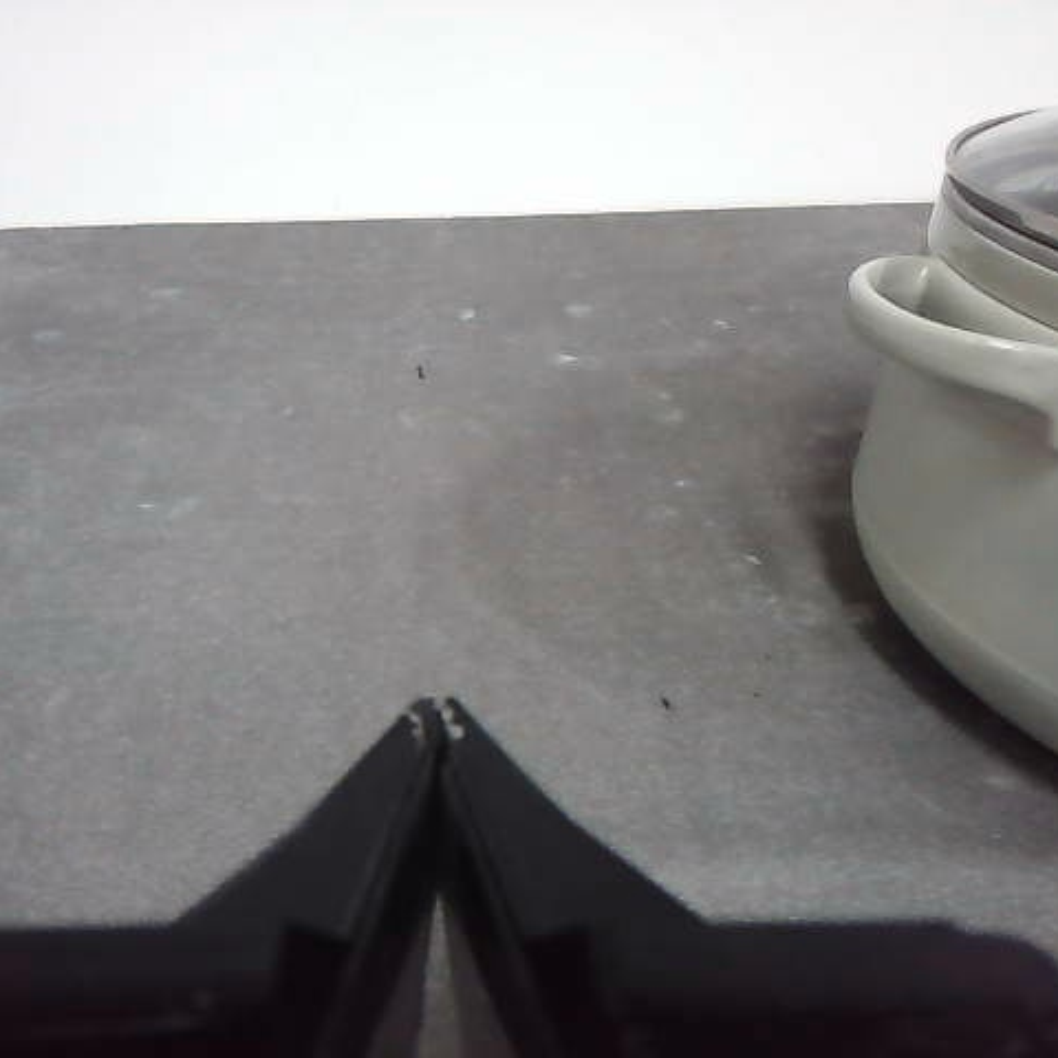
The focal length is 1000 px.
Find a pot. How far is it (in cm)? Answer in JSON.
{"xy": [988, 468], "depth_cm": 25.3}
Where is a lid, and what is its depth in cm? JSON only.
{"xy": [1023, 155], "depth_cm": 32.0}
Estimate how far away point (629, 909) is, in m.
0.080
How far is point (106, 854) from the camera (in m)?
0.261
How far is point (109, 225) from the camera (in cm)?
74.1
